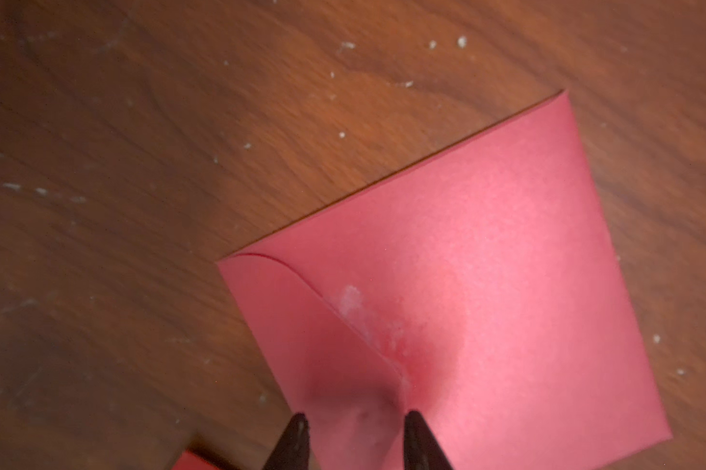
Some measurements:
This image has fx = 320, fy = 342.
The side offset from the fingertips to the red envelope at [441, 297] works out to one inch to the right.
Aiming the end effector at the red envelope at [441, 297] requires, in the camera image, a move up.
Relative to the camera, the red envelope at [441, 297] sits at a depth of four inches.
